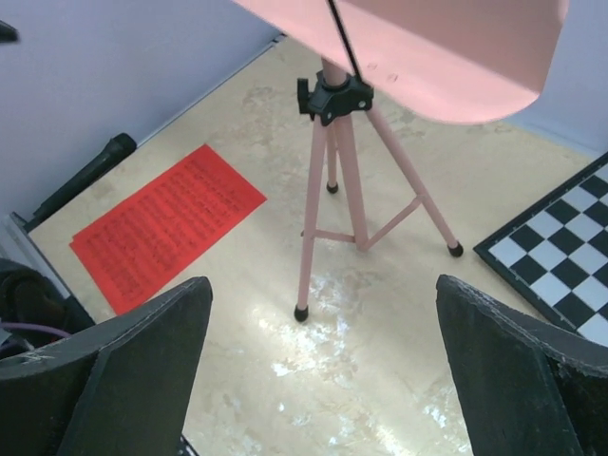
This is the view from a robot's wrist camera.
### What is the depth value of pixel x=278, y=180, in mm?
Roughly 737 mm from the viewpoint.

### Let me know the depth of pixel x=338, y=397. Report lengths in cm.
I'd estimate 51.5 cm.

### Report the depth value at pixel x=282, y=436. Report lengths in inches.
I'd estimate 19.8 in.

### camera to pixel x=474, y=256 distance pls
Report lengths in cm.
About 58.2 cm.

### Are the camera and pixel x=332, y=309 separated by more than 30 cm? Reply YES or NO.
YES

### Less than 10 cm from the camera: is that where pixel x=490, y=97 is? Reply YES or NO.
NO

